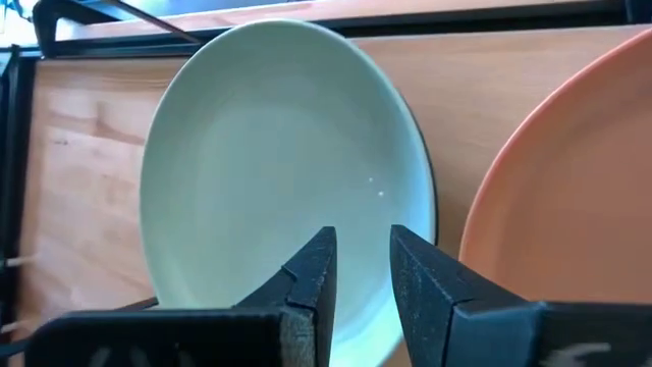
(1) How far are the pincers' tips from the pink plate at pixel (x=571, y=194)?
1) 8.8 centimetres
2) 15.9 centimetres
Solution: 1)
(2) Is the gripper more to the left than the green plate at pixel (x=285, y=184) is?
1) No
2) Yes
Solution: 1)
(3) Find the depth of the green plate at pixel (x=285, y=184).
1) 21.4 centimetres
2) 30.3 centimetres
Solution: 1)
